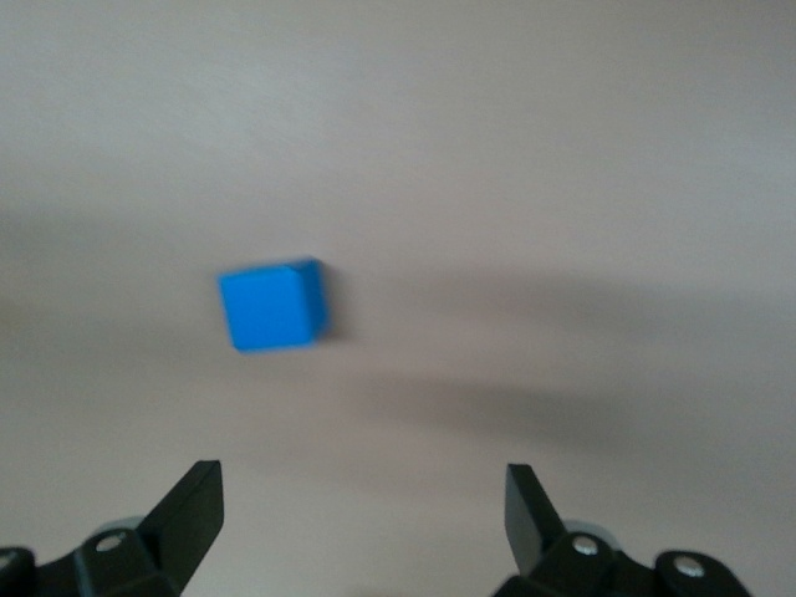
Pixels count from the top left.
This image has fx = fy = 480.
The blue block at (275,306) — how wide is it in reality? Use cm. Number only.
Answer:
6.6
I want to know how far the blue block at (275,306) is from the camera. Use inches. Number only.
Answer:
11.5
